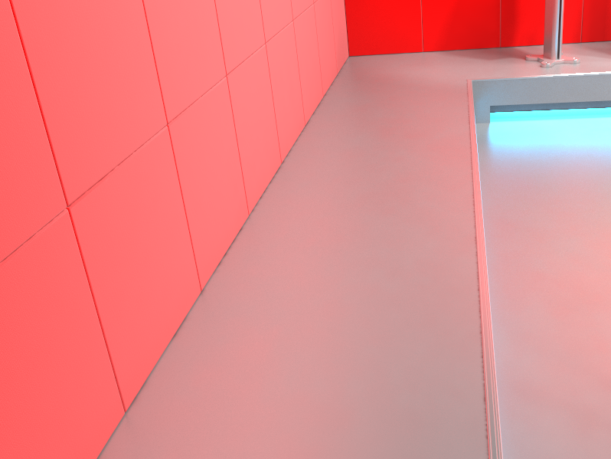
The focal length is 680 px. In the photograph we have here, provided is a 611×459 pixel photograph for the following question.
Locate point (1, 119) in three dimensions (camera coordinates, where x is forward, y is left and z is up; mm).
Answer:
(1120, 494, 179)

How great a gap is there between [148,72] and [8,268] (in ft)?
2.21

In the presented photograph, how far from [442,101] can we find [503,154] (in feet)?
1.33

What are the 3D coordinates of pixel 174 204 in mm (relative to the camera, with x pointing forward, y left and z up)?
(1778, 341, 64)

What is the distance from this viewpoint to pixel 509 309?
7.02 feet

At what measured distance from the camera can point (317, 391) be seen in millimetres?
1514

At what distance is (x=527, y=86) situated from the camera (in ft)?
12.0

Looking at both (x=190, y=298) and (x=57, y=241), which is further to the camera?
(x=190, y=298)

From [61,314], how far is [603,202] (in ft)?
7.33

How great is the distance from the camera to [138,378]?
1581 mm

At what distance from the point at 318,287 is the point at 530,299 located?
2.44 ft

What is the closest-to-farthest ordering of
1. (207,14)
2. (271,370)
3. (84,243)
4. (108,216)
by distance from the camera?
(84,243) < (108,216) < (271,370) < (207,14)

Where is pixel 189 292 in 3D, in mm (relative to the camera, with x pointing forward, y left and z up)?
(1873, 316, -171)

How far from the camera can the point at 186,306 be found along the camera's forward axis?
6.08ft

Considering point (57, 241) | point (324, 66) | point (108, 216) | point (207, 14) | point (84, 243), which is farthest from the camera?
point (324, 66)

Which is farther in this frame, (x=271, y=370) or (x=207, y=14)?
(x=207, y=14)

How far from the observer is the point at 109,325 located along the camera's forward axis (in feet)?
4.77

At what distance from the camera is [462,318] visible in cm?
170

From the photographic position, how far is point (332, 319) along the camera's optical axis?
1761 mm

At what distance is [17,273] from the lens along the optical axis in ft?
3.81

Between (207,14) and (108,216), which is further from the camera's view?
(207,14)

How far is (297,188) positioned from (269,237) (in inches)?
15.8

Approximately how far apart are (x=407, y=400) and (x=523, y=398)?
0.48 metres
